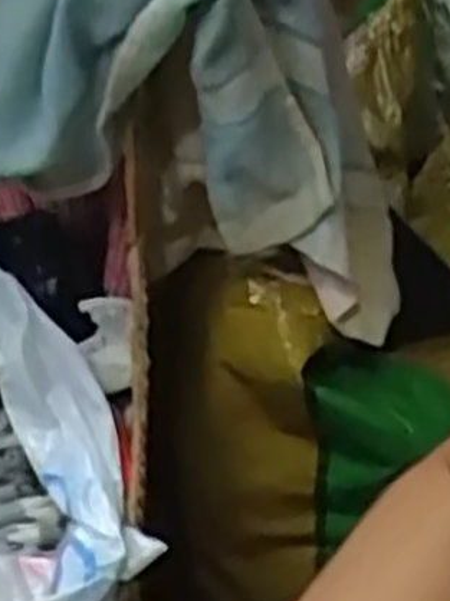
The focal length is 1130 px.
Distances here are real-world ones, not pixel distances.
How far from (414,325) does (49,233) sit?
7.87 inches

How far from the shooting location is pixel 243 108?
468 millimetres

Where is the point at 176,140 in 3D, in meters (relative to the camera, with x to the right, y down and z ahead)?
(-0.022, -0.071, 0.523)

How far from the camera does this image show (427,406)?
0.53 meters

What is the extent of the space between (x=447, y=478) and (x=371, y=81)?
45.0 centimetres

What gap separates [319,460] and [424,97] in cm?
38.9

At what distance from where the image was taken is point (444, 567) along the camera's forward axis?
1.150 feet

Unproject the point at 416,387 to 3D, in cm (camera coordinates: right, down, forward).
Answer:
(9.3, 4.3, 55.0)

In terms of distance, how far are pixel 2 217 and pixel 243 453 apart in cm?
19.0

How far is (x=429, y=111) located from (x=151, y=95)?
1.324 ft

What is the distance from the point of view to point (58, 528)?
50.3 cm

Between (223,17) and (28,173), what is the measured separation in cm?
12.1

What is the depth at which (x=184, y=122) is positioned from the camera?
515mm

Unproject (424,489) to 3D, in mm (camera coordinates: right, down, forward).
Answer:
(69, 65, 384)

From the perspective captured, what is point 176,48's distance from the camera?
46.4 centimetres

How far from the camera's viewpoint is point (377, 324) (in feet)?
1.74

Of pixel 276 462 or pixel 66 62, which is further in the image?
pixel 276 462

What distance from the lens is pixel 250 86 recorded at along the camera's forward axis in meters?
0.47

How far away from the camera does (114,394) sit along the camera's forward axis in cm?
57.2
